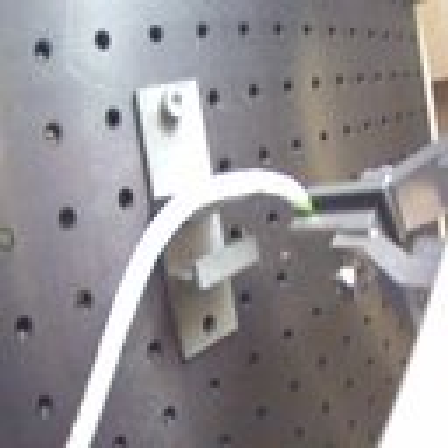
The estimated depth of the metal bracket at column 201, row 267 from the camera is 13.1 centimeters.
